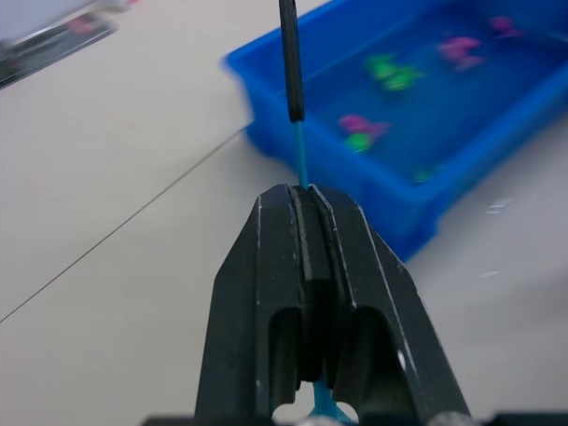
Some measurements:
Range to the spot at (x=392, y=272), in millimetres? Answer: around 63 mm
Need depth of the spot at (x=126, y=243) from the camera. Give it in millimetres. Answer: around 315 mm
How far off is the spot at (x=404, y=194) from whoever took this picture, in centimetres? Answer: around 20.8 cm
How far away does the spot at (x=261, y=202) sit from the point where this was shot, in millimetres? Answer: around 74 mm
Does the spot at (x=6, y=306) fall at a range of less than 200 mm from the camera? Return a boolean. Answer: false
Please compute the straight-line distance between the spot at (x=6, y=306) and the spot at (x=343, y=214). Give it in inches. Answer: around 13.0 in
